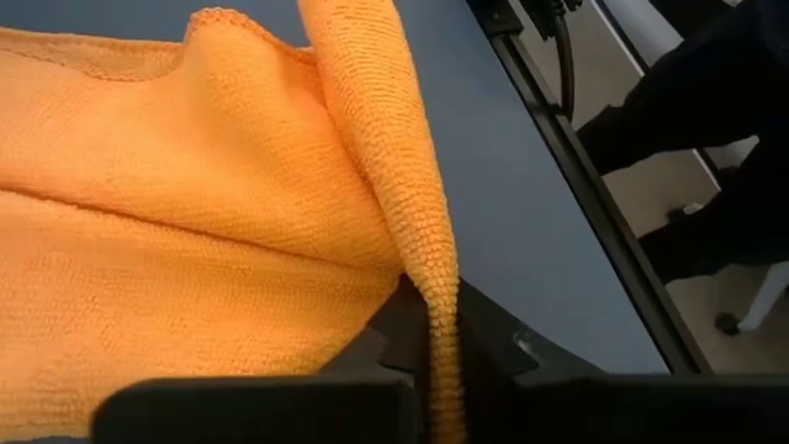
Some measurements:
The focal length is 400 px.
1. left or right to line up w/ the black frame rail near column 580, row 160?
right
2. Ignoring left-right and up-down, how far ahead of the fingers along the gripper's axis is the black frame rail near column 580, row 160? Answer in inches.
4.2 in
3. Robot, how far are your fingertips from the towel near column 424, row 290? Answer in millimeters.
19 mm
